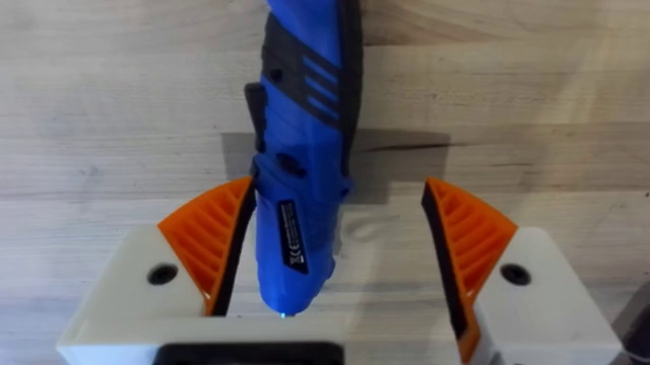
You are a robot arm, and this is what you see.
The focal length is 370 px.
* **estimated depth of the blue screwdriver:** 18.2 cm
